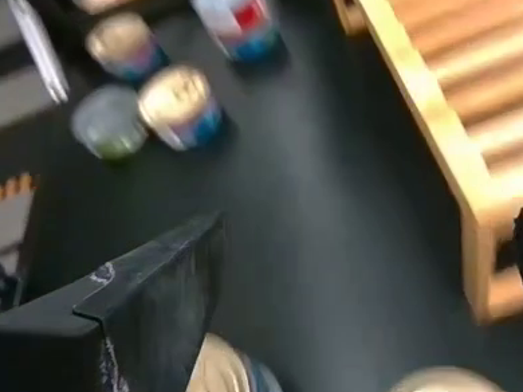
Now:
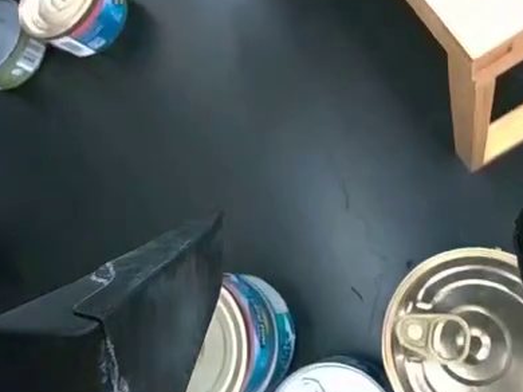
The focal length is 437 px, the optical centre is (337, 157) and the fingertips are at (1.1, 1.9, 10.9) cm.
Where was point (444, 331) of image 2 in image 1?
out of view
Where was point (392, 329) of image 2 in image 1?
out of view
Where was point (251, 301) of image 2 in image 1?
[257, 380]
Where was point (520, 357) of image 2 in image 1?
out of view
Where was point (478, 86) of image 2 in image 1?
[481, 242]
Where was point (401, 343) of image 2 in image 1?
out of view
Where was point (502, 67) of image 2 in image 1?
[500, 231]
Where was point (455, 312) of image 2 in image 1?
out of view
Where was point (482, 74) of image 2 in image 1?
[484, 233]
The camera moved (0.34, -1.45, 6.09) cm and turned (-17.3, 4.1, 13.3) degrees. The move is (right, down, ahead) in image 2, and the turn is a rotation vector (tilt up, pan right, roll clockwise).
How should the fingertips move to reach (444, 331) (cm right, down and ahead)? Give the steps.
In image 1: out of view, so can't triangulate
Depth ≈ 19.1 cm
Right of the camera = (x - centre x) · depth / focal length = (444 - 337) · 19.1 / 437 = 4.7 cm
Down from the camera = (y - centre y) · depth / focal length = (331 - 157) · 19.1 / 437 = 7.6 cm
Offset = (right, down, depth) - fingertips = (4.7, 7.6, 19.1) - (1.1, 1.9, 10.9) = (3.6, 5.7, 8.2) cm
Between the fingers? no
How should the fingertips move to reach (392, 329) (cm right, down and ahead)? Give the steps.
In image 1: out of view, so can't triangulate
Depth ≈ 19.8 cm
Right of the camera = (x - centre x) · depth / focal length = (392 - 337) · 19.8 / 437 = 2.5 cm
Down from the camera = (y - centre y) · depth / focal length = (329 - 157) · 19.8 / 437 = 7.8 cm
Offset = (right, down, depth) - fingertips = (2.5, 7.8, 19.8) - (1.1, 1.9, 10.9) = (1.4, 5.9, 8.9) cm
Between the fingers? no
